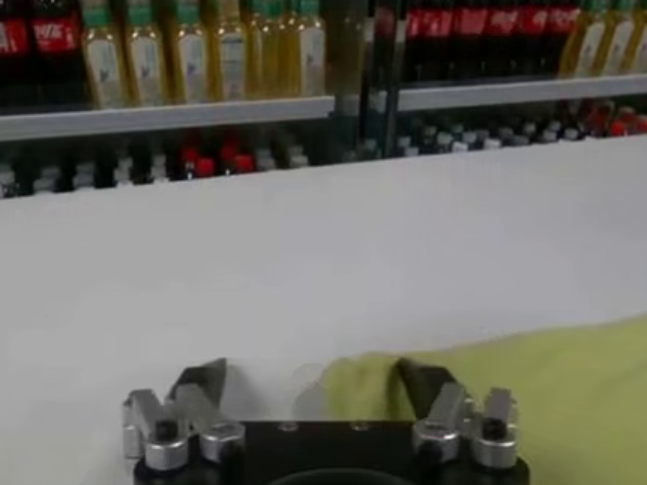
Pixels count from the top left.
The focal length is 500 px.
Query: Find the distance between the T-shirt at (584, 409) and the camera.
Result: 223 mm.
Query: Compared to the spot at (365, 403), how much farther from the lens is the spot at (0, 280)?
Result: 47 mm.
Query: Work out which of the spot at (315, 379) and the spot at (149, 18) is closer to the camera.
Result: The spot at (315, 379).
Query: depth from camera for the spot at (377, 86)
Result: 879 mm.
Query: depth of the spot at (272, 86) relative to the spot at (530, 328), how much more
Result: 657 mm.
